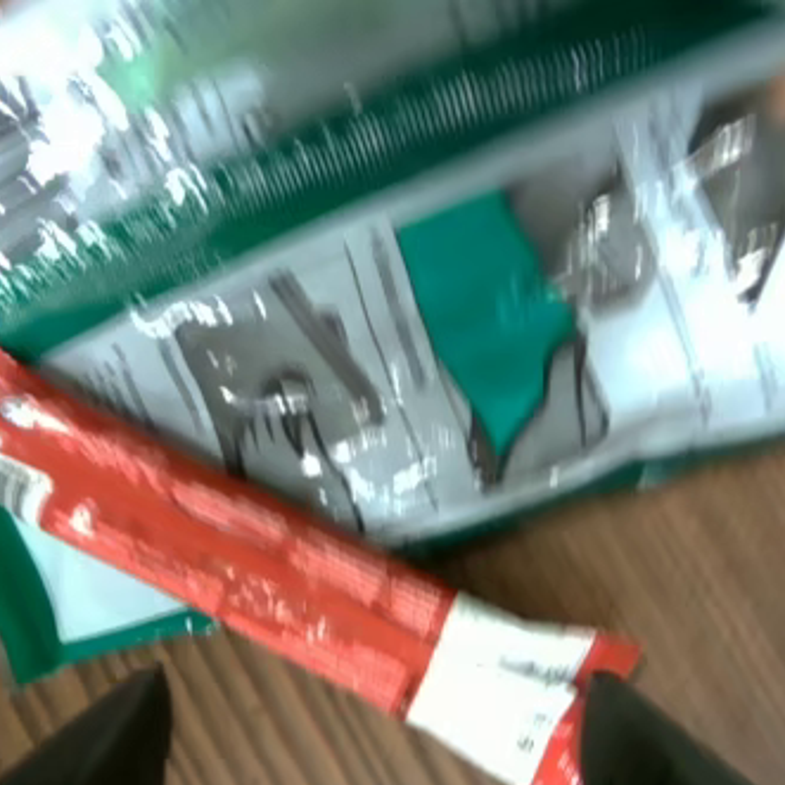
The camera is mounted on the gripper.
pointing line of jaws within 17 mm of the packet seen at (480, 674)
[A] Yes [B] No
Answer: [B]
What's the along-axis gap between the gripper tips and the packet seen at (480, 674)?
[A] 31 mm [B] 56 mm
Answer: [A]
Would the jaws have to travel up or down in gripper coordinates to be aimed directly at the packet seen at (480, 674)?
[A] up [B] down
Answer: [B]
